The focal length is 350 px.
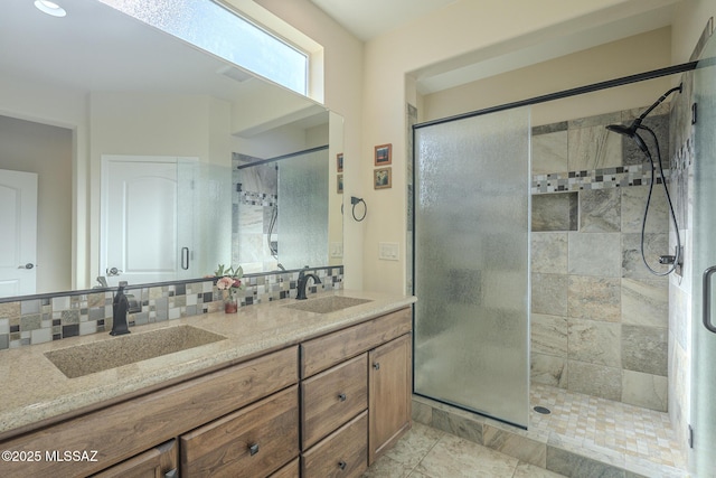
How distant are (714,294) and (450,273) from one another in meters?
1.25

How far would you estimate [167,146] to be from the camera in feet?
5.27

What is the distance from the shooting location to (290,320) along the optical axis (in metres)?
1.51

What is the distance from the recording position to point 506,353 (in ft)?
6.84

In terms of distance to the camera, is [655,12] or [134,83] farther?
[655,12]

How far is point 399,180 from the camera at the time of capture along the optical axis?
97.2 inches

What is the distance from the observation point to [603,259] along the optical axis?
2.62 m

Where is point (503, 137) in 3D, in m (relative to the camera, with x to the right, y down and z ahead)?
(0.87, -0.61, 2.07)

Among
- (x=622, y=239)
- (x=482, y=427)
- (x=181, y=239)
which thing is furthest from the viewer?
(x=622, y=239)

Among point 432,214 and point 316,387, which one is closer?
point 316,387

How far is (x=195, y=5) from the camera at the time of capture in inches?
70.6

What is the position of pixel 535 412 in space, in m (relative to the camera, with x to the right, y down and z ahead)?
(1.20, 1.17, 2.35)

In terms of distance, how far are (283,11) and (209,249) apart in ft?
4.82

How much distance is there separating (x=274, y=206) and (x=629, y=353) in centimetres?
271

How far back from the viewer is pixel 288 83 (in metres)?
2.25

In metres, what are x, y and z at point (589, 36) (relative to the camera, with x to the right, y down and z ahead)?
(1.65, -1.44, 2.47)

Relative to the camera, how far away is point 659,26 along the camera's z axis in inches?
93.1

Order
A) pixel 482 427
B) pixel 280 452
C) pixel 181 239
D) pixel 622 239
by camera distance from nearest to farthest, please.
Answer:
pixel 280 452 → pixel 181 239 → pixel 482 427 → pixel 622 239

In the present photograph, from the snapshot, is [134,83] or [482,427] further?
[482,427]

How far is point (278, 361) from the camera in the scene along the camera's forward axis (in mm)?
1281

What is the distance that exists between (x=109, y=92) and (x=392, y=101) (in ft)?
5.70

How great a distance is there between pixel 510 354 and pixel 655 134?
1.82 meters

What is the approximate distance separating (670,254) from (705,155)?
3.62 feet
